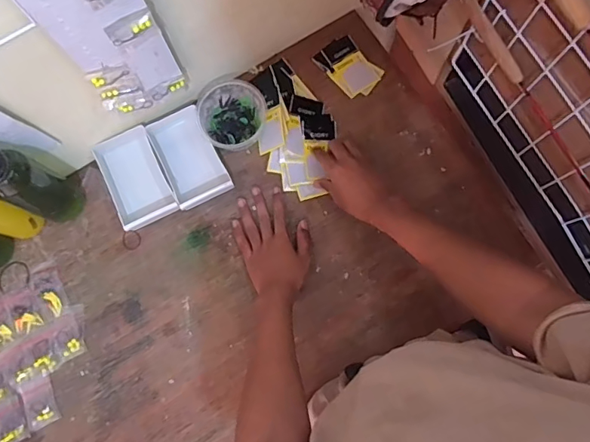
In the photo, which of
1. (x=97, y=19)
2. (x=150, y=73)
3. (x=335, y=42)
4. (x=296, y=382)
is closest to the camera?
(x=97, y=19)

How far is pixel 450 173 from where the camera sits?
2.291 feet

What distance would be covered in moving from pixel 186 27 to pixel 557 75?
448mm

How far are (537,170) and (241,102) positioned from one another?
0.444 meters

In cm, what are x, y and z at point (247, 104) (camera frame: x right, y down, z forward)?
(-7.2, -17.4, 69.8)

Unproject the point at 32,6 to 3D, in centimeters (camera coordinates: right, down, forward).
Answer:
(-23.2, -19.0, 41.3)

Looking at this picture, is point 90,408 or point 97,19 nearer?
point 97,19

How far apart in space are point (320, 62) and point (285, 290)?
1.208ft

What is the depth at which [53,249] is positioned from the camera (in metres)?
0.685

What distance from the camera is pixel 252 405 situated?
0.455 meters

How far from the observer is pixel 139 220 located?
0.676 meters

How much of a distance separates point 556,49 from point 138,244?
596mm

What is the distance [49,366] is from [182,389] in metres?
0.188

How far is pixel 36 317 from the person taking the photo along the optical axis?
0.663m

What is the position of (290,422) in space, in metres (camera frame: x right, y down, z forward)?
(-0.004, 0.193, 0.447)

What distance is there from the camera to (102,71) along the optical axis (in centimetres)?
53.2

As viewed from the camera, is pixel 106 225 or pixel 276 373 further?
pixel 106 225

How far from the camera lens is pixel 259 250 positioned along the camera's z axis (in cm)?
66.1

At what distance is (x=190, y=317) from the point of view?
0.668 metres

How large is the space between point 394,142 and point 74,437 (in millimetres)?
621

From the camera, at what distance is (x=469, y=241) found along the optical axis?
68.1 cm

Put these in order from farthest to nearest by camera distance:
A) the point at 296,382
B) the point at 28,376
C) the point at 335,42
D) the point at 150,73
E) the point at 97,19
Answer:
the point at 335,42
the point at 28,376
the point at 150,73
the point at 296,382
the point at 97,19
